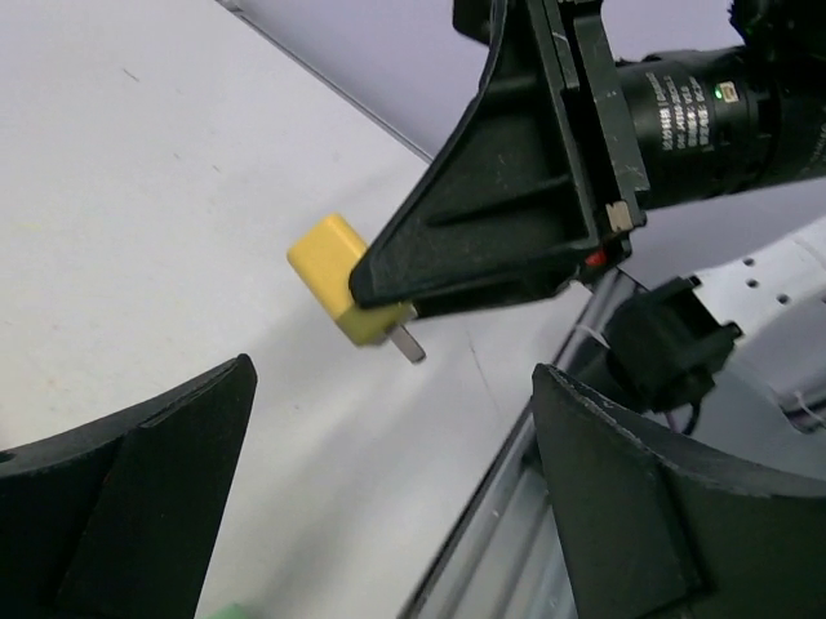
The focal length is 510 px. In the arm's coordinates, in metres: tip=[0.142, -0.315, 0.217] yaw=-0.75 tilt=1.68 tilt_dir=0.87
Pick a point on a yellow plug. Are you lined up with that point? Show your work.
Yellow plug: at (331, 250)
Spot straight below the gripper: (252, 585)
Gap right in the image ~ -0.024 m (measured in the arm's xy plane; from this camera angle, the point appears right of the landing spot)
Gap up in the image ~ 0.046 m
Image right, in the arm's axes = (cos(yaw), sin(yaw)) = (cos(-0.75), sin(-0.75)) = (0.732, -0.682)
Image up, in the arm's axes = (-sin(yaw), cos(yaw)) = (0.682, 0.732)
Move = gap right * image right + gap up * image up = -0.024 * (0.732, -0.682) + 0.046 * (0.682, 0.732) = (0.014, 0.050) m
Goal = tip + move = (0.142, -0.315) + (0.014, 0.050) = (0.156, -0.265) m
Distance to move = sqrt(0.014**2 + 0.050**2) = 0.052 m
Lined up (within 0.02 m)? 0.052 >= 0.02, so no
